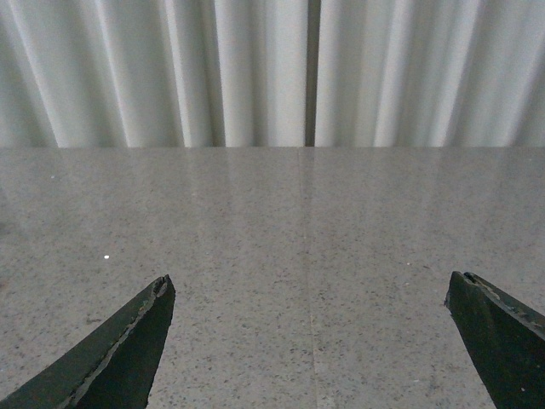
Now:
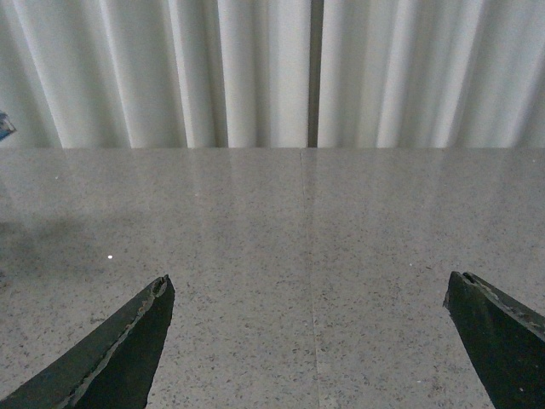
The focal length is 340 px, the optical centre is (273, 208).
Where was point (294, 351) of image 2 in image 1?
[291, 351]
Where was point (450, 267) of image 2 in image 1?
[448, 267]
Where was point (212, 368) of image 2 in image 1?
[209, 368]
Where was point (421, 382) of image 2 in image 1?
[418, 381]
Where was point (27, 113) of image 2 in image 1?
[23, 112]
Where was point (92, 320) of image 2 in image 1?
[88, 321]
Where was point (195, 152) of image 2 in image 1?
[192, 152]
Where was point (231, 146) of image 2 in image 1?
[228, 145]
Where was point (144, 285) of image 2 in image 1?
[141, 285]
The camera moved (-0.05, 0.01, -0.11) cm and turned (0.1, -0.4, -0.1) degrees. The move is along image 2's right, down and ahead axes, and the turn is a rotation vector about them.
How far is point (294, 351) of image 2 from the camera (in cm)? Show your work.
In image 1: (291, 351)
Lens distortion: small
Corrected for the turn = (291, 351) rotated by (-0.1, 0.4, 0.1) degrees = (293, 352)
Disparity in x = 293 - 294 = -1 px, too small to triangulate
Depth by eye: about 26.9 cm
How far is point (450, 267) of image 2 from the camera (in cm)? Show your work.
In image 1: (448, 267)
Lens distortion: small
Corrected for the turn = (448, 267) rotated by (-0.1, 0.4, 0.1) degrees = (451, 268)
Disparity in x = 451 - 450 = 1 px, too small to triangulate
Depth by eye: about 35.2 cm
